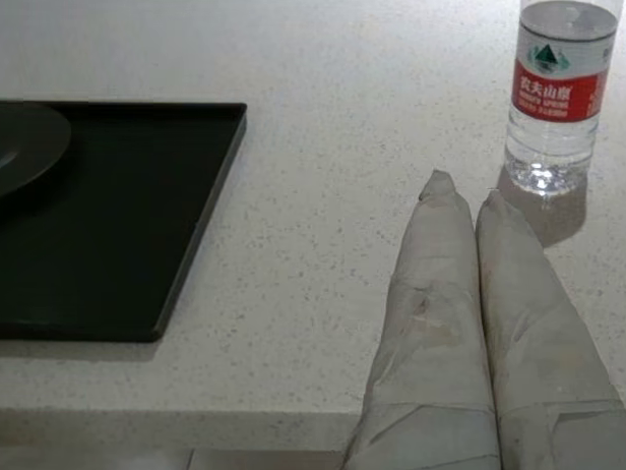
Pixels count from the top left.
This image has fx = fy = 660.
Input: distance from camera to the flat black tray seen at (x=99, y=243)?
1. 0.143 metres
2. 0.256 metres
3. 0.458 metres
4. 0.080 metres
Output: 3
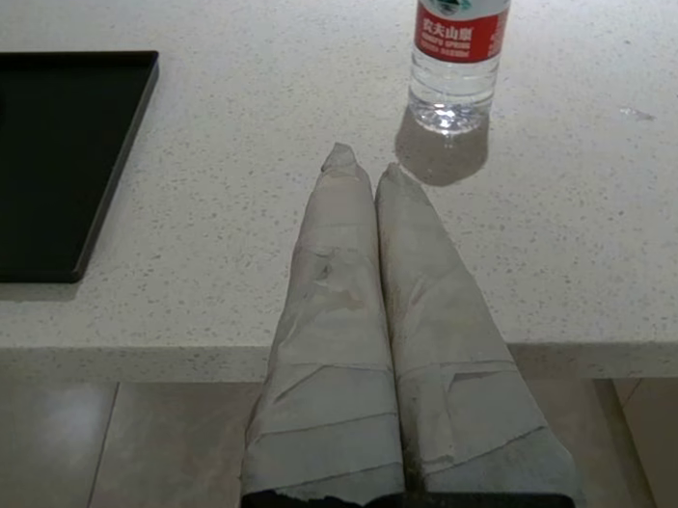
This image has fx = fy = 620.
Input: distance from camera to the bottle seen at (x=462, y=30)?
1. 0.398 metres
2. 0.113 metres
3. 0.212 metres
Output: 1
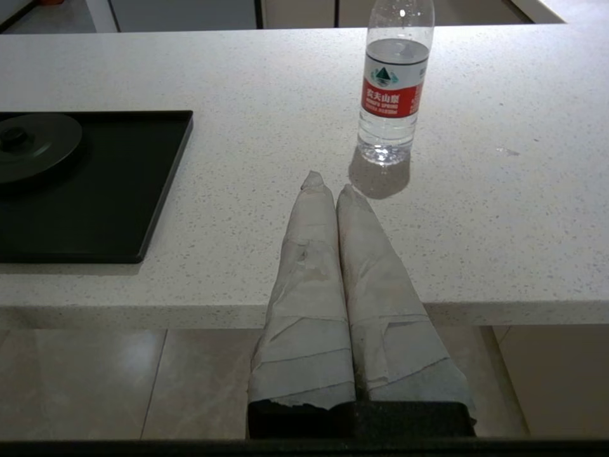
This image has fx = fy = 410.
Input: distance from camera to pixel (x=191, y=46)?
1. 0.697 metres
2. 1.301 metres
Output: 1
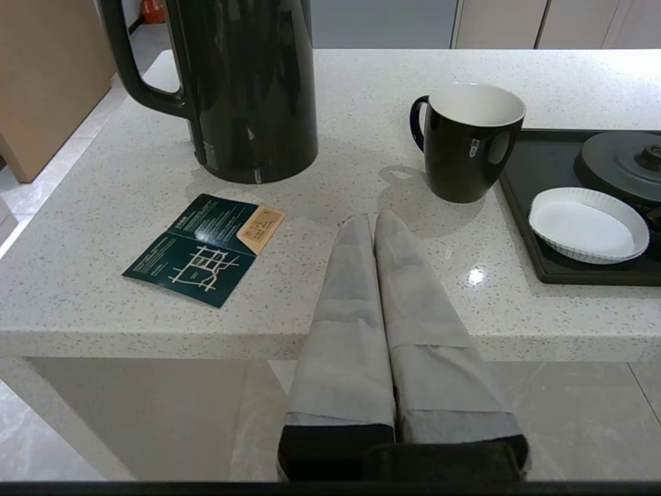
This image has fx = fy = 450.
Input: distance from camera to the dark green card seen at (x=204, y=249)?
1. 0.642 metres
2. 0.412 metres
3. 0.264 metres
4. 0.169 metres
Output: 2
